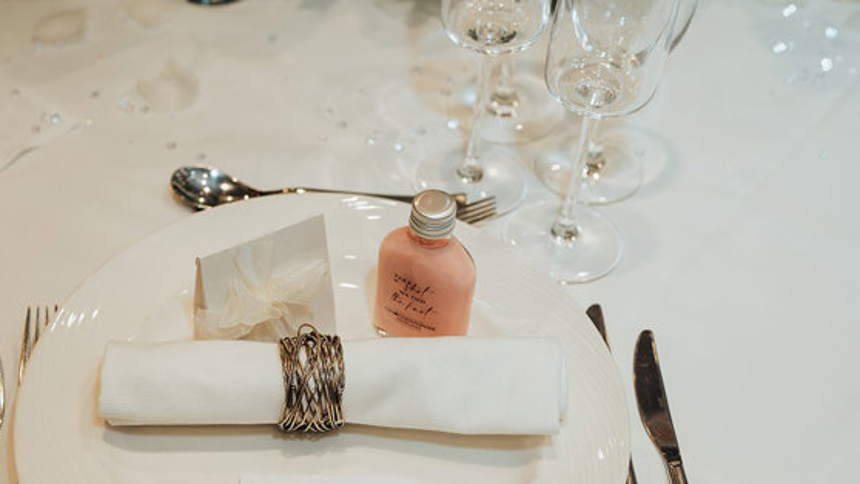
> At what distance from the camera does the rolled white napkin at (370,384) appear?
(a) 114.3 cm
(b) 212.8 cm
(c) 396.1 cm
(d) 61.4 cm
d
> At what distance from the camera does the white dinner plate at (194,473) appear?
(a) 61.9 cm
(b) 104.3 cm
a
> At what distance from the camera does the surface at (808,74) appear?
(a) 46.8 cm
(b) 88.8 cm
b
> At what distance from the camera does the surface at (164,178) appear?
(a) 80.8 cm
(b) 43.7 cm
(c) 23.7 cm
a
> At what distance from the camera does the surface at (746,370) appear?
(a) 69.7 cm
(b) 108.1 cm
(c) 167.7 cm
a
> At what distance from the camera does the surface at (734,259) appear?
(a) 39.1 cm
(b) 76.1 cm
(c) 20.1 cm
(d) 147.9 cm
b
> What's the 3D distance the rolled white napkin at (370,384) to the white dinner plate at (194,473)?
(a) 27.5 cm
(b) 16.8 cm
(c) 10.3 cm
c
